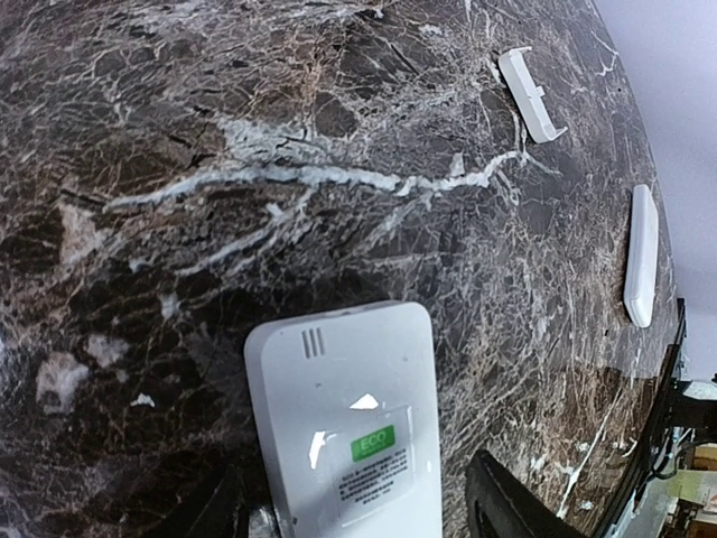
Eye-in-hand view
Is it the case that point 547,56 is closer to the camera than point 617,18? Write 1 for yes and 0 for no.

1

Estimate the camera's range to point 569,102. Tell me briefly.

The depth of point 569,102 is 23.1 centimetres.

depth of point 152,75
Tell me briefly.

The depth at point 152,75 is 8.8 centimetres.

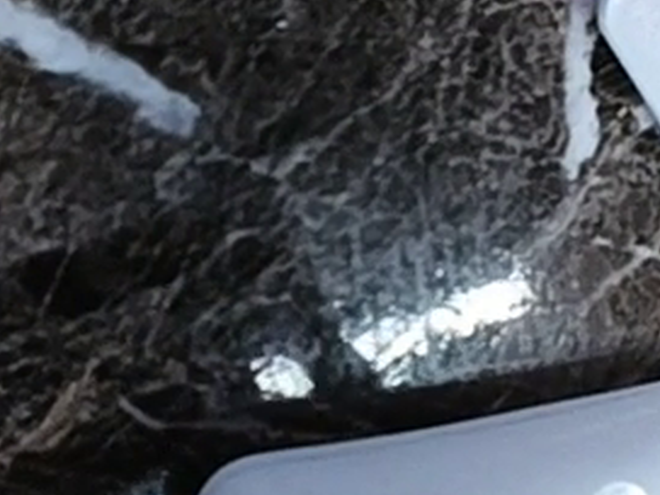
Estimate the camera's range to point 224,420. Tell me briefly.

The depth of point 224,420 is 10.3 centimetres.

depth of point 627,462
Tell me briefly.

The depth at point 627,462 is 11.2 centimetres.

